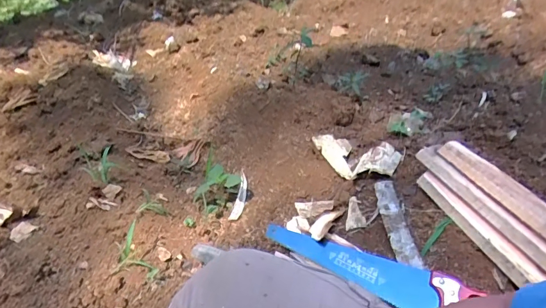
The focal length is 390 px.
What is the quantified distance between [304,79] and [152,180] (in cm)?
60.6

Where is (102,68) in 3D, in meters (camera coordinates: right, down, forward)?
(-0.865, -0.433, 1.981)

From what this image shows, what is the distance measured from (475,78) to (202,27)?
5.302 feet

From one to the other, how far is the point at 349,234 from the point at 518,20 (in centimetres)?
134.5

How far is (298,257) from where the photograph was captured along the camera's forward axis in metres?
0.794

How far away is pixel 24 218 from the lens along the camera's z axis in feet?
3.353

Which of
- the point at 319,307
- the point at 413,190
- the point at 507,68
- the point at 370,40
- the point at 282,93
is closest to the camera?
the point at 319,307

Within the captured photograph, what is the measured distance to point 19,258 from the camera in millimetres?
893

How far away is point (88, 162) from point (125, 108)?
1.586ft

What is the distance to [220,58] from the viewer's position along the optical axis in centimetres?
170.5

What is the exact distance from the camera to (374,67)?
1298 millimetres

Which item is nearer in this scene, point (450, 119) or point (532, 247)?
point (532, 247)

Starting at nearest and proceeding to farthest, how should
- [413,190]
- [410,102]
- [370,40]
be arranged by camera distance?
[413,190] → [410,102] → [370,40]

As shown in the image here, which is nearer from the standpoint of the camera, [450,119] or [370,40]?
[450,119]

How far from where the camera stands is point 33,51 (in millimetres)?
2057

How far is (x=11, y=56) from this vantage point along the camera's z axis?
206.5 centimetres

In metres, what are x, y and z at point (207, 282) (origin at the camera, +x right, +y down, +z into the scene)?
(-0.089, 0.175, 0.532)

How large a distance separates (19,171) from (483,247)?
4.144 feet

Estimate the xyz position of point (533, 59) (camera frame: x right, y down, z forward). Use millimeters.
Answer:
(953, -346, 1430)

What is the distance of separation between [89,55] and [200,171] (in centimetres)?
133.6

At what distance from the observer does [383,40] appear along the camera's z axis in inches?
77.41

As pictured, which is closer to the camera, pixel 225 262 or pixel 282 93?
pixel 225 262

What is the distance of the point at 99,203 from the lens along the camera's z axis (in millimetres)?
1000
